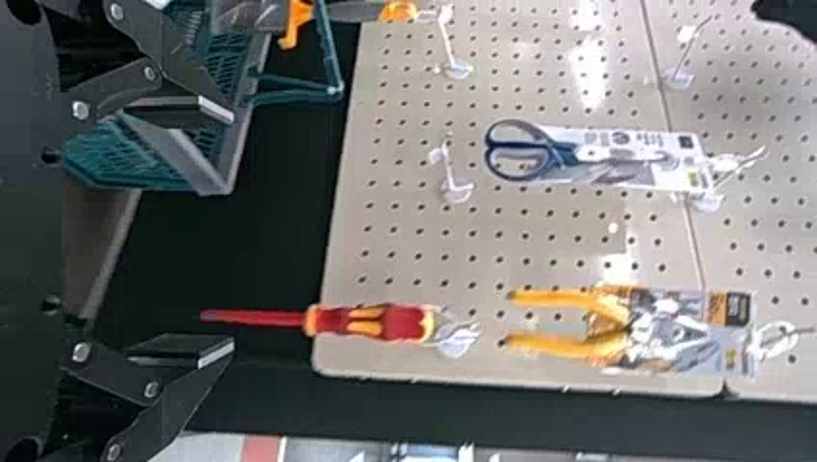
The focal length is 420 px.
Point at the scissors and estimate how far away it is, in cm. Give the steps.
Pixel: (552, 154)
Opposite edges: (486, 150), (667, 154)
Apparent size = sqrt((667 - 486)^2 + (154 - 150)^2) = 181 px
Actual size ≈ 17.4 cm
Distance from the camera = focal length * actual size / apparent size = 420 * 17.4 / 181 = 40.4 cm
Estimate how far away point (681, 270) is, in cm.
44.3
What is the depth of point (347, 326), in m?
0.33
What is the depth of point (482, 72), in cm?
54.8
